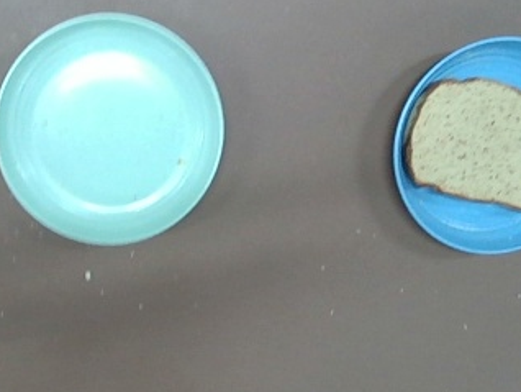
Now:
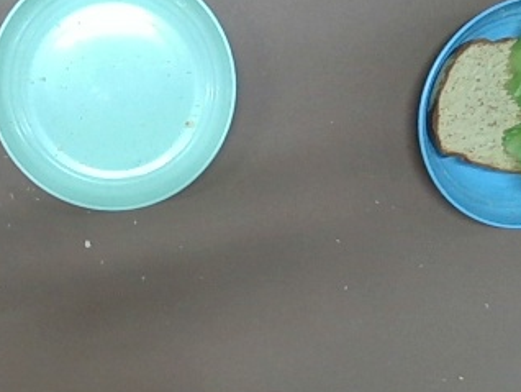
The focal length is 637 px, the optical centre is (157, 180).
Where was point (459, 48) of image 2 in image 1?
[429, 87]
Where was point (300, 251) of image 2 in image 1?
[287, 279]
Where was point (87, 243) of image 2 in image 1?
[88, 275]
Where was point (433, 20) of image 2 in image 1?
[404, 62]
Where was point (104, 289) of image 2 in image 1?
[103, 318]
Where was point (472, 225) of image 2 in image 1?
[448, 251]
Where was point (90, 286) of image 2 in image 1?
[91, 315]
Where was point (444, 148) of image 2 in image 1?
[418, 179]
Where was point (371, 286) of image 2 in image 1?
[355, 310]
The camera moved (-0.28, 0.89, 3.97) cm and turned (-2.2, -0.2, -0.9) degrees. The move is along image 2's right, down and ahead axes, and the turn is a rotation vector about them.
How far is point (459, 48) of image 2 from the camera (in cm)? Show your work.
Same point in image 1: (429, 87)
Lens distortion: small
Corrected for the turn = (429, 87) rotated by (2.2, 0.2, 0.9) degrees = (435, 66)
Disparity in x = 435 - 459 = -24 px
Pixels from centre = 435 - 157 = 278 px
Depth = (focal length · move right - pixels from centre · move ahead) / disparity = (637 · (-0.28) - 278 · 3.97) / (-24) = (-178.36 - 1103.66) / (-24) = -1282.02 / (-24) = 53.4 cm
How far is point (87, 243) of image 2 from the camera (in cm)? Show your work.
Same point in image 1: (88, 275)
Lens distortion: small
Corrected for the turn = (88, 275) rotated by (2.2, 0.2, 0.9) degrees = (89, 249)
Disparity in y = 249 - 243 = 6 px, too small to triangulate
Depth by eye ≈ 55.4 cm
